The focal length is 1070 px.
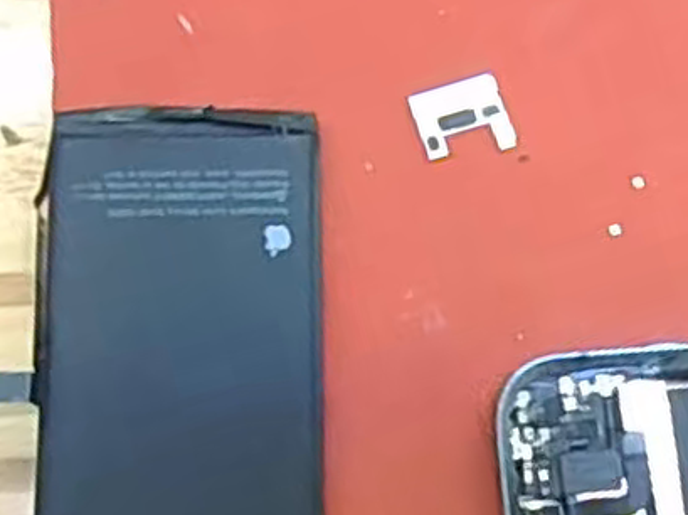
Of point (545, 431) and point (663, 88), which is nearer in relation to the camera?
point (545, 431)

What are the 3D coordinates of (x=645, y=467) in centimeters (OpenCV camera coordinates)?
(5.2, 3.6, 18.2)

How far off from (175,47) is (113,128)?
0.021m

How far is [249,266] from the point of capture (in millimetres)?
192

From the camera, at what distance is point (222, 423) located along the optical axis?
187 millimetres

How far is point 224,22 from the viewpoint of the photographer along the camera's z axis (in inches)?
8.18

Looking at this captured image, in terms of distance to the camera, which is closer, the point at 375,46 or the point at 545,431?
the point at 545,431

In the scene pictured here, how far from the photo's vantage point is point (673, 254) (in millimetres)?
196

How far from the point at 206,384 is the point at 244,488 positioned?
0.063 ft

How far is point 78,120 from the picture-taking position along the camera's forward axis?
19.9cm

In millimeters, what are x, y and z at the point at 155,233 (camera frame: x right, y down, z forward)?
(-34, -4, 192)

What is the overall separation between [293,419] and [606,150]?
7.8 cm

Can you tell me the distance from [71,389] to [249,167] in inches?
1.98

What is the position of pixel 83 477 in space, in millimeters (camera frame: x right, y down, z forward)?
(-45, 38, 185)

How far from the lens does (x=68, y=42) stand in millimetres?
207

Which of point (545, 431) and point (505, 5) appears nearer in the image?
point (545, 431)

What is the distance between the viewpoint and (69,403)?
7.37 inches

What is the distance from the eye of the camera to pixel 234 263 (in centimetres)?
19.2

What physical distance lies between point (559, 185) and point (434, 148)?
0.080 ft

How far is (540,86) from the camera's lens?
0.204 m

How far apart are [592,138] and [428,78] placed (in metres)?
0.034
